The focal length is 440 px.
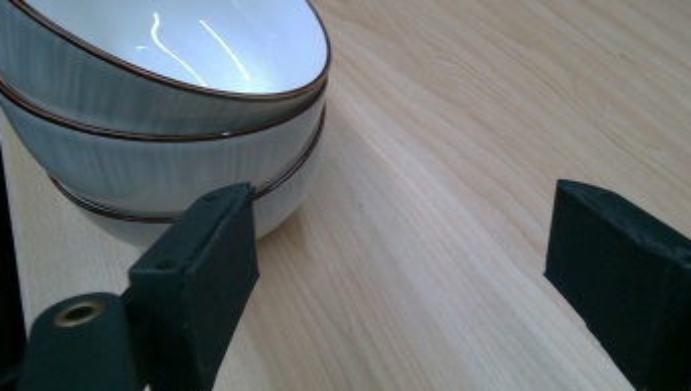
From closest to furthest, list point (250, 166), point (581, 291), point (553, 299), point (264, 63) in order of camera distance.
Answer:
point (581, 291) < point (250, 166) < point (264, 63) < point (553, 299)

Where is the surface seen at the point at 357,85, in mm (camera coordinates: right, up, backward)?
(9, 75, -295)

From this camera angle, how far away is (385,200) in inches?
9.48

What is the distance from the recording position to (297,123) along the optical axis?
0.504ft

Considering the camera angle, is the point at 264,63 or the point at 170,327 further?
the point at 264,63

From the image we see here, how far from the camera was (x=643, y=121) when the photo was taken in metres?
0.29

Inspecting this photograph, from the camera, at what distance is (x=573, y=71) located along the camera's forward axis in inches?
12.41

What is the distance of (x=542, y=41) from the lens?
0.34m

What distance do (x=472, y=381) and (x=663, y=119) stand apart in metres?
0.23

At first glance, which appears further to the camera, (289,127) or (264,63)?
(264,63)

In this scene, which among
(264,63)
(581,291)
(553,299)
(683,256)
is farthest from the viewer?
(553,299)

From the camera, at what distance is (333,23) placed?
337 millimetres

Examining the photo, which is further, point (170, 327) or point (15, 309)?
point (15, 309)

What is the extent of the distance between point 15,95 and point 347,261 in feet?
0.48

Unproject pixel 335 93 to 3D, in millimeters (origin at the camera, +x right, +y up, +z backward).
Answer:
(-6, 68, -290)

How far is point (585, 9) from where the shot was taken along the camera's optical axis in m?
0.37

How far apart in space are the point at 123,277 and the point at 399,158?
0.513 feet

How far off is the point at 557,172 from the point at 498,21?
15.9 cm

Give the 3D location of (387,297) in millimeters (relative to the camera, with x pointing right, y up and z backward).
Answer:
(20, -48, -208)

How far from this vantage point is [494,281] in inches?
8.44

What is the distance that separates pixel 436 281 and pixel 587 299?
13.0 cm

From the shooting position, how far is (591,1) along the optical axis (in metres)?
0.38

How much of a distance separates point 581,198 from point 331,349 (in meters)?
0.14
